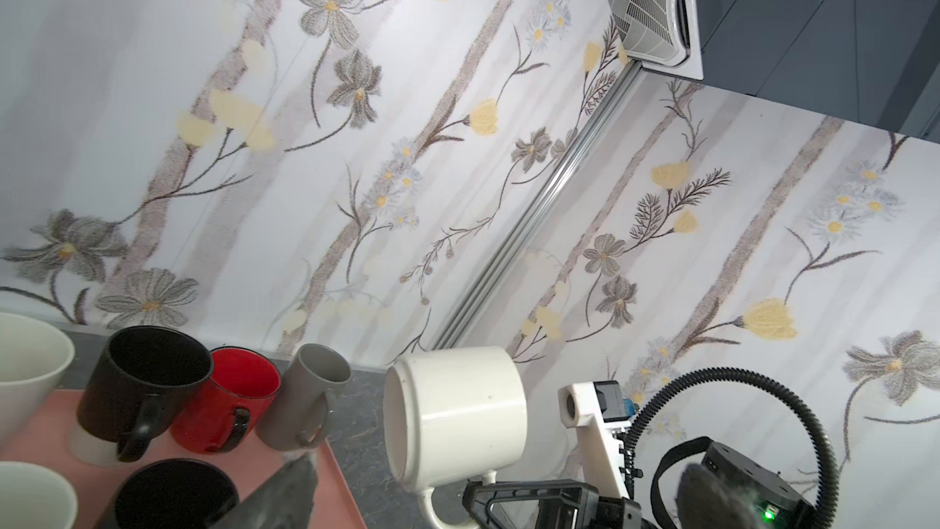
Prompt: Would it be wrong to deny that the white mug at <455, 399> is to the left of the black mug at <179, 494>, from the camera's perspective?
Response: No

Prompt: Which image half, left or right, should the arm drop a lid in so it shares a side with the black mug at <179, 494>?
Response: Left

